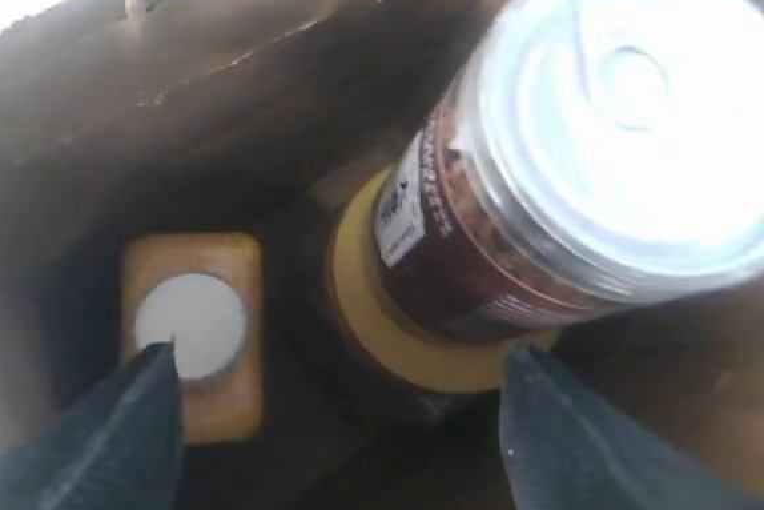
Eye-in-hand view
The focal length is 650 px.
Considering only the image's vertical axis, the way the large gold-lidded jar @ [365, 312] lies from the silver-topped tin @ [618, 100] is down.
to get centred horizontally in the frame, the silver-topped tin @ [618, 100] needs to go left.
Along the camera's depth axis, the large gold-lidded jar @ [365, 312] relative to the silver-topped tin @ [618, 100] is farther.
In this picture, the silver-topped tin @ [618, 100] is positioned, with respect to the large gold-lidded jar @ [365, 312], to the right.
